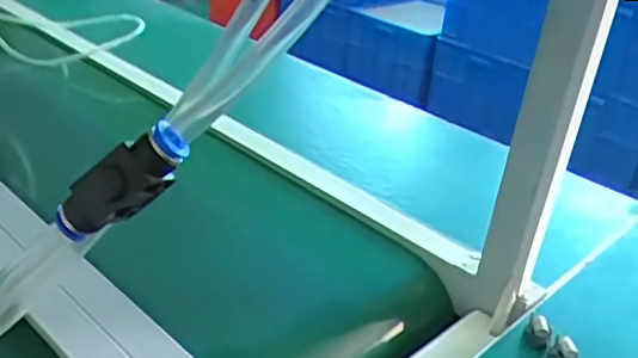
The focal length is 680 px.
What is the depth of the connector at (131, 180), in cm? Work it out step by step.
Endpoints: (64, 234), (180, 134)
Actual size ≈ 4.7 cm
Size in the image = √((180 − 64)² + (234 − 134)²) = 153 px
Distance = focal length × actual size ÷ size in the image = 680 × 4.7 ÷ 153 = 20.9 cm
